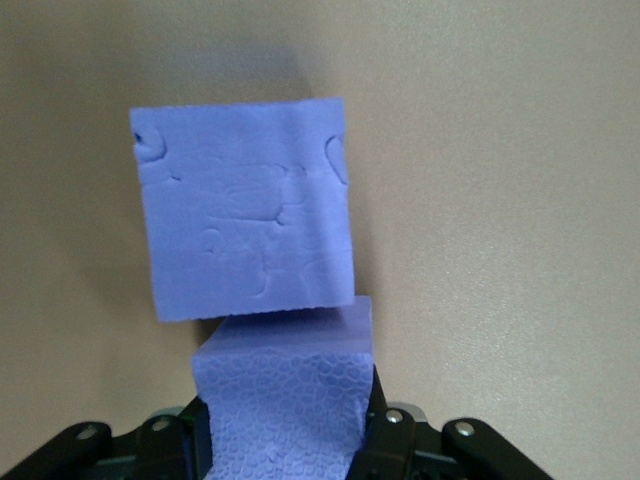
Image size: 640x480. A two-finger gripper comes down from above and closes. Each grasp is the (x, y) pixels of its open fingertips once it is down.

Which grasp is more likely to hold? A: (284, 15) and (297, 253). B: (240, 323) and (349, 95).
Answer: B

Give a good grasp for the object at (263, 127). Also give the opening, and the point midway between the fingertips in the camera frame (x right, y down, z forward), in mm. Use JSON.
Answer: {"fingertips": [[264, 92], [281, 312]], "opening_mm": 77, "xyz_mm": [-17, -12, 136]}

